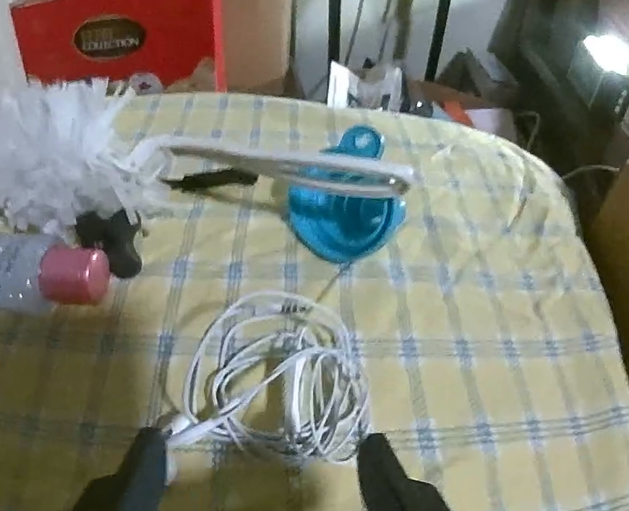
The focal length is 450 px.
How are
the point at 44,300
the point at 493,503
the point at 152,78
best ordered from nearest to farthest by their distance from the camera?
the point at 493,503 → the point at 44,300 → the point at 152,78

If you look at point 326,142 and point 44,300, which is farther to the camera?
point 326,142

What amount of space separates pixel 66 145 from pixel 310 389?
167mm

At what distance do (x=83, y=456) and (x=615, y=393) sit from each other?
26.8 centimetres

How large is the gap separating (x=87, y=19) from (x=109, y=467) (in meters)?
0.635

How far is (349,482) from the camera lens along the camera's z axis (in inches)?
6.24

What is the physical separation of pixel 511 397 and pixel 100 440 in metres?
0.191

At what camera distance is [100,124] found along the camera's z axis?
197 mm

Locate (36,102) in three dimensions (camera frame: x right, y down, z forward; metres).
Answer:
(-0.146, -0.090, 0.199)

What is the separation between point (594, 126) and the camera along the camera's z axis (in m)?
0.519

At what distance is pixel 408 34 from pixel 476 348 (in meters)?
1.001

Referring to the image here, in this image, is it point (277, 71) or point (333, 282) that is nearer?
point (333, 282)

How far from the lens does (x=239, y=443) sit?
162 mm

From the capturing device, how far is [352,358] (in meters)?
0.202

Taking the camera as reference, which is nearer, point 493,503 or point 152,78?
point 493,503

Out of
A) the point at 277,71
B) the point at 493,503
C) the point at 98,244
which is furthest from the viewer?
the point at 277,71

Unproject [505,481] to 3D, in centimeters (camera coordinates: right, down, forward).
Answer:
(8.7, 9.4, 16.4)

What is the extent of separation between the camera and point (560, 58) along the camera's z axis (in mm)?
719

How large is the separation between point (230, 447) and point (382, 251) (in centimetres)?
13.8

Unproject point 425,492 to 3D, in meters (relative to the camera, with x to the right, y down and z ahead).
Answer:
(0.025, 0.049, 0.082)

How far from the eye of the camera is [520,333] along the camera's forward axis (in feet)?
0.732

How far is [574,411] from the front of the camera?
19.2cm

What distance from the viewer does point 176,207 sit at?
0.860ft
